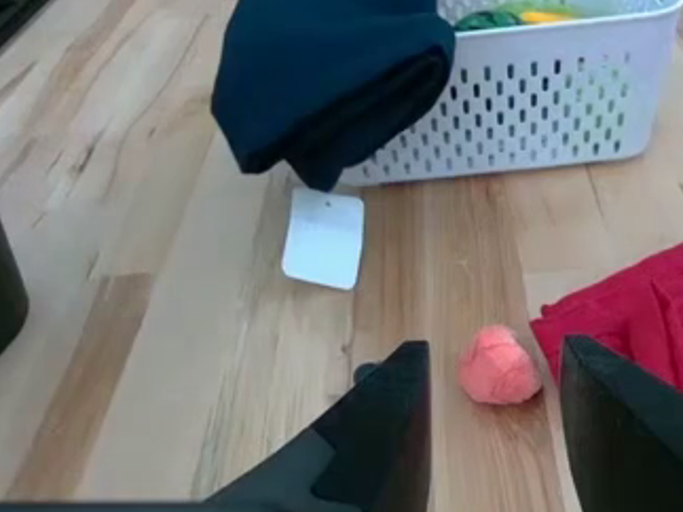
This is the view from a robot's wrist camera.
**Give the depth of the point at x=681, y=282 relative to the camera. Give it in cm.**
About 27.5 centimeters

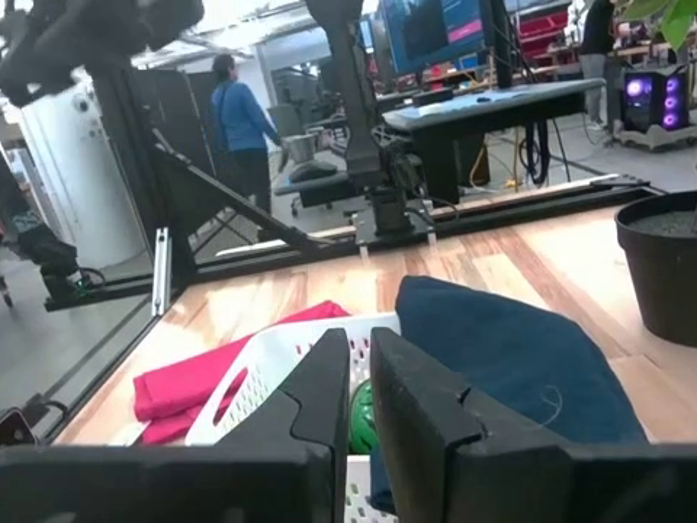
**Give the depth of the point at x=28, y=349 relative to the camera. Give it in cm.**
About 252.5 centimeters

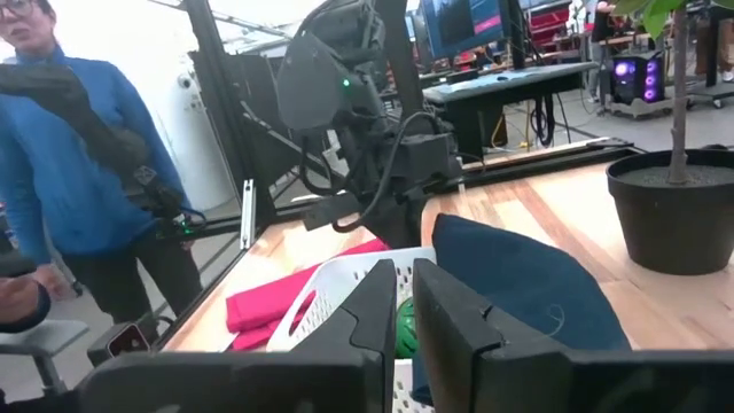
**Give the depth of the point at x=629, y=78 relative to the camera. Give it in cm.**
About 352.2 centimeters

